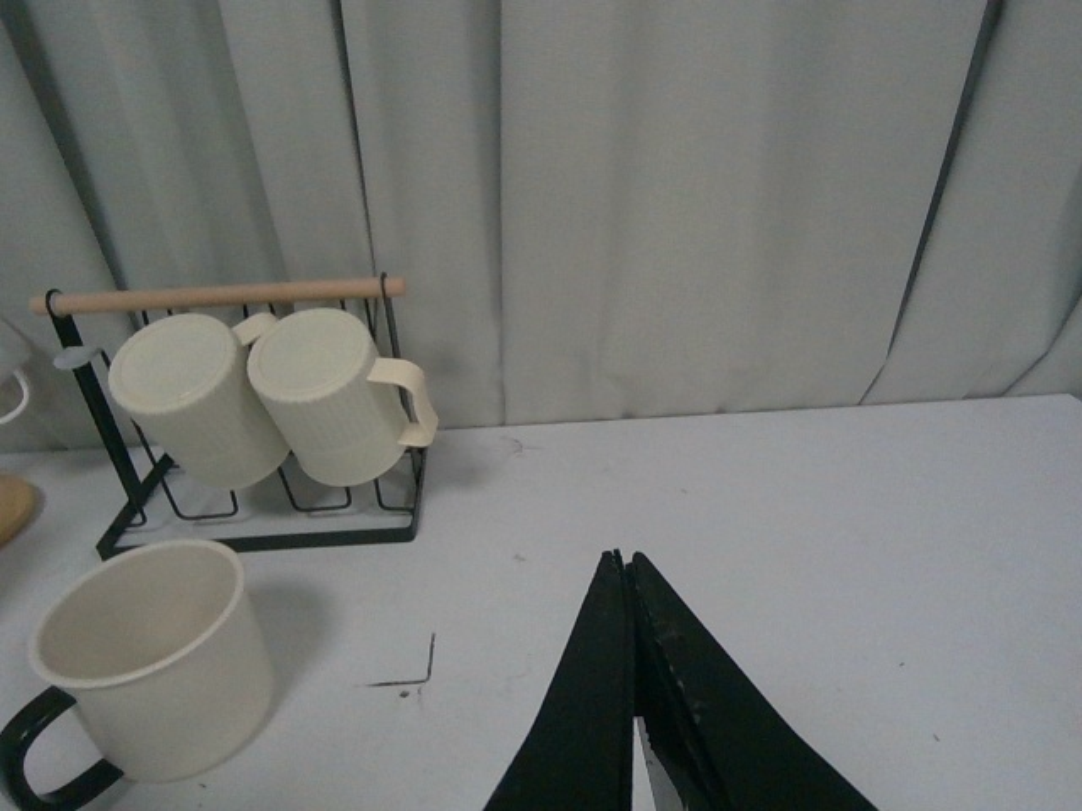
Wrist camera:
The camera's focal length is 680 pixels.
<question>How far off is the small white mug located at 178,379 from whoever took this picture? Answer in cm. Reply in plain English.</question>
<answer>From the viewpoint of this photo, the small white mug located at 178,379 is 37.7 centimetres away.</answer>
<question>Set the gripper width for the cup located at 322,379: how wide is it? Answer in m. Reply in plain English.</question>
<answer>The breadth of the cup located at 322,379 is about 0.080 metres.</answer>
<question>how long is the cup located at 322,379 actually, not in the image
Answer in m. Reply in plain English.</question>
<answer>Taking its longest dimension, the cup located at 322,379 measures about 0.113 metres.</answer>
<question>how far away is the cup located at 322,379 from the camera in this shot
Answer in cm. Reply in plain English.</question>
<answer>The depth of the cup located at 322,379 is 38.3 centimetres.</answer>
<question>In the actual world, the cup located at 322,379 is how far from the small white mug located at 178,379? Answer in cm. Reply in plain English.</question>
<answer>The actual distance between the cup located at 322,379 and the small white mug located at 178,379 is close to 8.0 centimetres.</answer>
